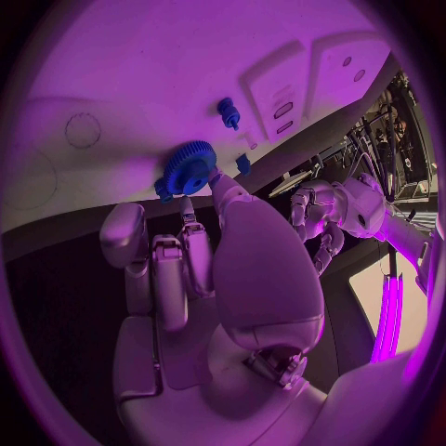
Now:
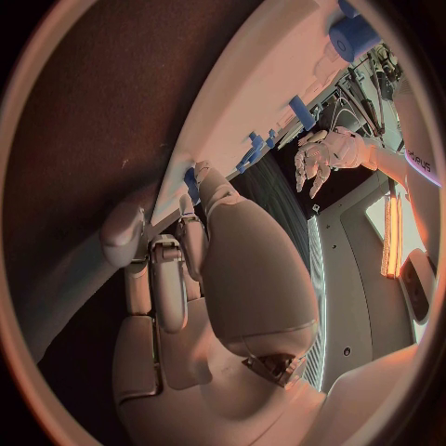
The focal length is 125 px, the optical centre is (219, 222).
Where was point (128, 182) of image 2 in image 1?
moved
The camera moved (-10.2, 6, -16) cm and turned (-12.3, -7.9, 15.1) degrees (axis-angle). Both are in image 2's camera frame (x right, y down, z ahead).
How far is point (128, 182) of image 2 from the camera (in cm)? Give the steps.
Same point in image 1: it moved, so can't triangulate
Depth by eye ≈ 6.8 cm
